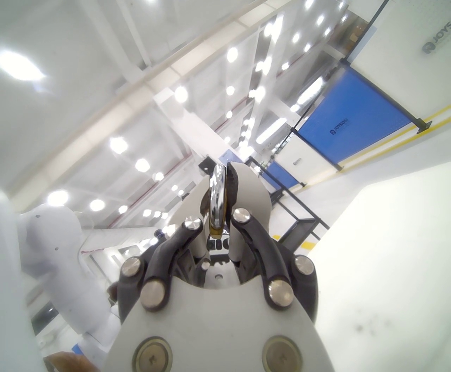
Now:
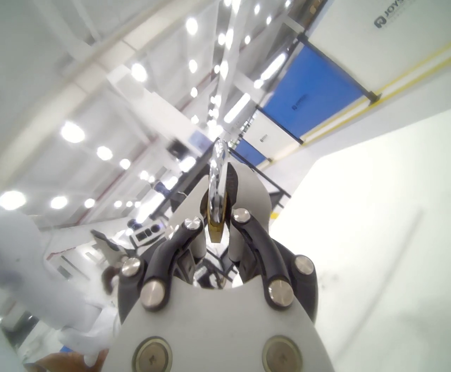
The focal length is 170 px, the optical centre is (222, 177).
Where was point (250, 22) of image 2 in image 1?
[289, 50]
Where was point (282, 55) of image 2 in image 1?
[320, 81]
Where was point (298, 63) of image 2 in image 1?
[339, 88]
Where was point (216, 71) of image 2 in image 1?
[252, 95]
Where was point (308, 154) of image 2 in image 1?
[346, 182]
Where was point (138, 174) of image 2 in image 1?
[170, 187]
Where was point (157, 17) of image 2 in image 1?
[202, 47]
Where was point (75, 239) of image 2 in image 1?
[104, 241]
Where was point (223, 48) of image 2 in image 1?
[261, 74]
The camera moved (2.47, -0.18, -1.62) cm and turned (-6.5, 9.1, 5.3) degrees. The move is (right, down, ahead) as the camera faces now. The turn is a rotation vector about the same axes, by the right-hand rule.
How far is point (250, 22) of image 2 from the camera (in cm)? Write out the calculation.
Same point in image 1: (289, 50)
Lens distortion: too large to triangulate
Estimated depth ≈ 398.8 cm
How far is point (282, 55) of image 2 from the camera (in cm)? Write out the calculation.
Same point in image 1: (320, 81)
Lens distortion: too large to triangulate
Estimated depth ≈ 502.4 cm
